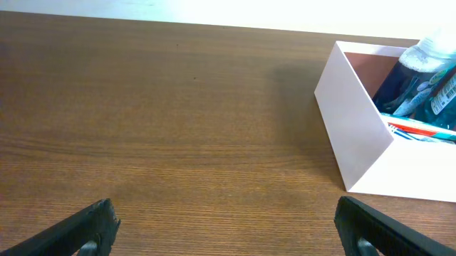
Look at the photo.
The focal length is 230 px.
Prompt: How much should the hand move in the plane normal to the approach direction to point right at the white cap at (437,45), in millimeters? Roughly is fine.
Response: 252 mm to the right and 41 mm up

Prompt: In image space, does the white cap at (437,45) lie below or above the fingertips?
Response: above

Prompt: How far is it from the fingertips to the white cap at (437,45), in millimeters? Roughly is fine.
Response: 339 mm

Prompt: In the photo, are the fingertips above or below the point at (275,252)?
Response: above

